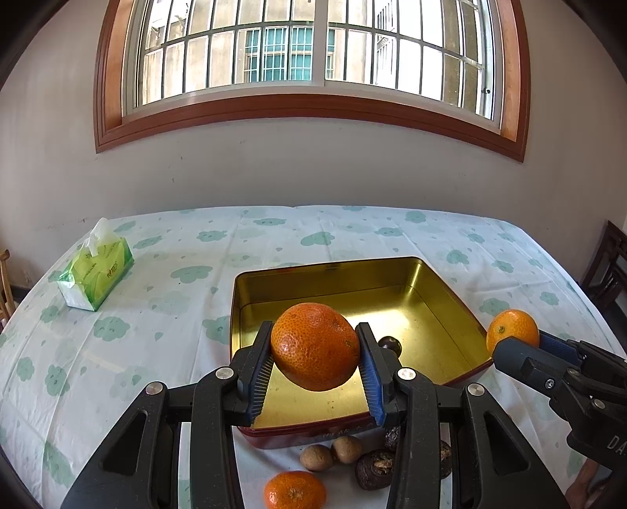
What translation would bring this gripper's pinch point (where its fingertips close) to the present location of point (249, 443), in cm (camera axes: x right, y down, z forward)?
(-5.3, 11.0, 2.1)

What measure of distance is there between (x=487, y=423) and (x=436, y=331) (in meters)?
0.232

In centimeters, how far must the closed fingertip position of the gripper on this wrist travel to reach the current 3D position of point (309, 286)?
16.3

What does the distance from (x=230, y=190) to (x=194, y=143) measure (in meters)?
0.185

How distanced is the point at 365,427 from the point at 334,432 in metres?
0.027

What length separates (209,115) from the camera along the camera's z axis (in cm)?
51.9

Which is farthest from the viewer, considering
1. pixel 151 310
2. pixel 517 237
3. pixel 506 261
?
pixel 517 237

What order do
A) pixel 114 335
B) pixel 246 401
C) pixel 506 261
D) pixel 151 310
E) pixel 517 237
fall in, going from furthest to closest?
1. pixel 517 237
2. pixel 506 261
3. pixel 151 310
4. pixel 114 335
5. pixel 246 401

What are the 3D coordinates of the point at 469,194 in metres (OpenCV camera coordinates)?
(0.537, -0.247, 0.682)

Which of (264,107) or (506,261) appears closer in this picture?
(506,261)

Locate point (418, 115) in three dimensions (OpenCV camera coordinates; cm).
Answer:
(29.6, -42.6, 54.2)

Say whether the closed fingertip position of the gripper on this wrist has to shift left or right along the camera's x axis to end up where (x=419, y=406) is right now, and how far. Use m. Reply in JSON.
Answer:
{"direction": "right", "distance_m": 0.033}

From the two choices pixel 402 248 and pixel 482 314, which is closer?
pixel 482 314

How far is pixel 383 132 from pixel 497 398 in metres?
0.657

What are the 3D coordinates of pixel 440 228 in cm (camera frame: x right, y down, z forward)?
(30.2, -8.8, 51.6)

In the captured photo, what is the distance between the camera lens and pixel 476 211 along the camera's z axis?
0.716 meters

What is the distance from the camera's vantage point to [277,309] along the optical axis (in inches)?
11.20

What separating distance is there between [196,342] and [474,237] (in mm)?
596

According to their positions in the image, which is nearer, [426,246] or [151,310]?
[151,310]

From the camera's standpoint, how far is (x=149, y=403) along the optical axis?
0.056 m

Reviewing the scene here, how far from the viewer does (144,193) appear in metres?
0.622

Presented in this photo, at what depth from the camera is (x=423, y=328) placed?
0.264 meters

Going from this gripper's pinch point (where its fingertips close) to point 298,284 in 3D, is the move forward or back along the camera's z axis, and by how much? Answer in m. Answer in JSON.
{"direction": "forward", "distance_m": 0.158}

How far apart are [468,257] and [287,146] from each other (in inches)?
20.62

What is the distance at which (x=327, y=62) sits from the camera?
2.041 feet

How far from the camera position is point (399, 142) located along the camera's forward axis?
1.958 ft

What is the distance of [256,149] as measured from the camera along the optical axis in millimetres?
595
